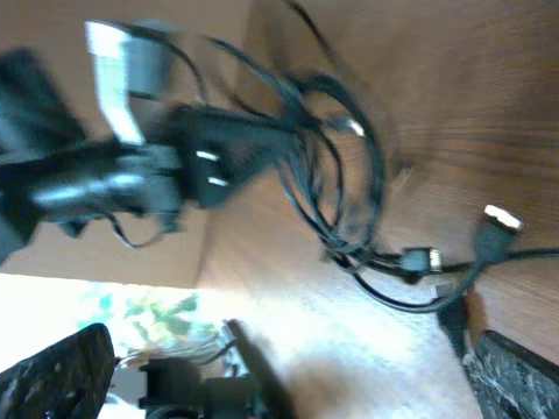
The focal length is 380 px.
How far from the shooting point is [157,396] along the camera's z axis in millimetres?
445

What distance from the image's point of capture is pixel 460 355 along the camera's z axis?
0.263 m

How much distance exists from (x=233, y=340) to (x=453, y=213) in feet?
1.458

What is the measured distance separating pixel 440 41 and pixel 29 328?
2624mm

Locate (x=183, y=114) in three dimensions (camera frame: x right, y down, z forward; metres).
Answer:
(-0.061, -0.061, 0.245)

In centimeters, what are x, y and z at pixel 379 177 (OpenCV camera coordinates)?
(10.0, -3.2, 37.6)

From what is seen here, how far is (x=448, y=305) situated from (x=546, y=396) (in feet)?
0.756

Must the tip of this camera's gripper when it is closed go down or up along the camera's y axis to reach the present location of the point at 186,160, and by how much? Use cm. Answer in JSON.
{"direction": "up", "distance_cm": 6.7}

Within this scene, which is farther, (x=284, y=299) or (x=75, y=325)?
(x=75, y=325)

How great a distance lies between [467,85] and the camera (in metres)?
0.296

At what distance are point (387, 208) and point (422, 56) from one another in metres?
0.148

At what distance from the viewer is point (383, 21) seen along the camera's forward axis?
16.41 inches

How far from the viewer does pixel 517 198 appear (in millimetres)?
243

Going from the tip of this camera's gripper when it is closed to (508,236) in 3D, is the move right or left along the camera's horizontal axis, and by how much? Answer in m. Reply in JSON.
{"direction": "right", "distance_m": 0.149}

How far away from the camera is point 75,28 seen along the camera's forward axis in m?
0.818

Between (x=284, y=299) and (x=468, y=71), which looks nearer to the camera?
(x=468, y=71)

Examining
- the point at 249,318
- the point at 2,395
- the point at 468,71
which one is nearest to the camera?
the point at 2,395

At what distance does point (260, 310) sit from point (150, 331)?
2138 mm

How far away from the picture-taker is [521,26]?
25.9 centimetres

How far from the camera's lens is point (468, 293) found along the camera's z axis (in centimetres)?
26.5

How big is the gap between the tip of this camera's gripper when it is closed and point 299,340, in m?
0.405

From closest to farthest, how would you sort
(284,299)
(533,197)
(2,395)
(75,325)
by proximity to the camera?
(2,395), (533,197), (284,299), (75,325)

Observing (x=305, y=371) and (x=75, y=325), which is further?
(x=75, y=325)

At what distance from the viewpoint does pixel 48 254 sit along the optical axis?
0.875m

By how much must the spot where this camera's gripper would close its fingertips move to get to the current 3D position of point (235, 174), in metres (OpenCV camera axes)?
(-0.035, -0.060, 0.178)

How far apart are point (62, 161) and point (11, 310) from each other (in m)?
2.438

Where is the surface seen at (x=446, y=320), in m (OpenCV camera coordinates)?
(0.126, 0.084, 0.279)
